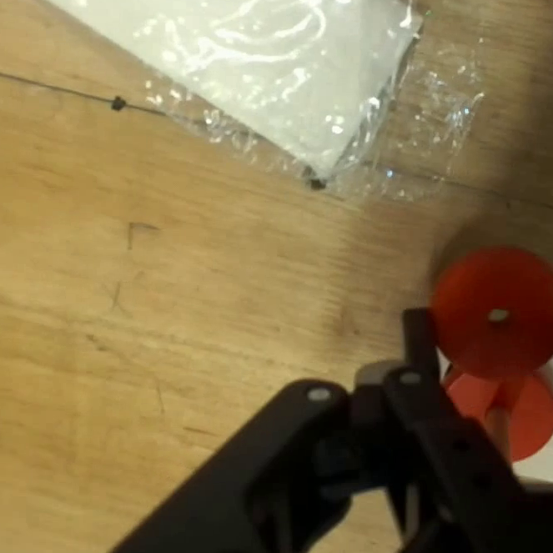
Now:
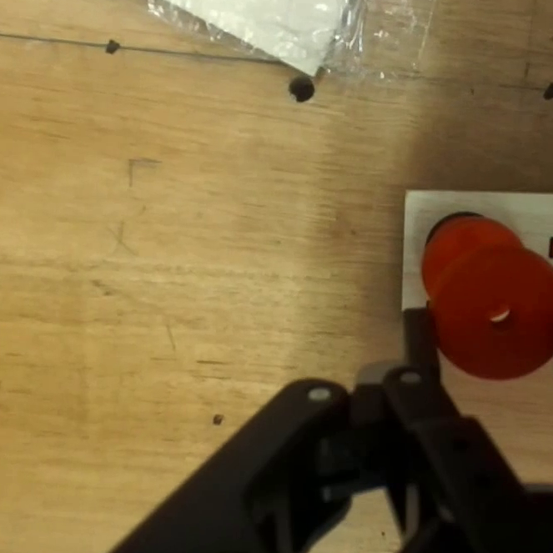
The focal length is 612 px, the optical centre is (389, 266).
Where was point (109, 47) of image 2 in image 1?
[115, 104]
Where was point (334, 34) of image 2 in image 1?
[356, 135]
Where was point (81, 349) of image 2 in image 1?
[72, 396]
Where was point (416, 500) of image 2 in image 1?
on the gripper
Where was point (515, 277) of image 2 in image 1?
moved
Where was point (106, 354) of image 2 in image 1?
[96, 405]
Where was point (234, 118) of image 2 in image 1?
[242, 196]
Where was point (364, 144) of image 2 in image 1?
[379, 245]
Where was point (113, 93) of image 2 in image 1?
[116, 152]
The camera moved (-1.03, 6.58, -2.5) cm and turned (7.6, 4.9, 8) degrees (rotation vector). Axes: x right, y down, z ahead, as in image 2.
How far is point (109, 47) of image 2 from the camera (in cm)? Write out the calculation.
In image 1: (115, 104)
Lens distortion: small
With the camera's turn undone = (115, 104) rotated by (-7.6, -4.9, -8) degrees = (42, 227)
Parallax in y = 227 - 47 = 180 px
Pixels from centre = 227 - 266 = -39 px
Depth = (focal length · move down - pixels from centre · move ahead) / parallax = (612 · 6.58 - (-39) · (-2.5)) / 180 = (4026.96 - 97.5) / 180 = 3929.46 / 180 = 21.8 cm
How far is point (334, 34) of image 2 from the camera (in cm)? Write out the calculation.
In image 1: (356, 135)
Lens distortion: small
With the camera's turn undone = (356, 135) rotated by (-7.6, -4.9, -8) degrees = (292, 226)
Parallax in y = 226 - 34 = 192 px
Pixels from centre = 226 - 266 = -40 px
Depth = (focal length · move down - pixels from centre · move ahead) / parallax = (612 · 6.58 - (-40) · (-2.5)) / 192 = (4026.96 - 100) / 192 = 3926.96 / 192 = 20.5 cm
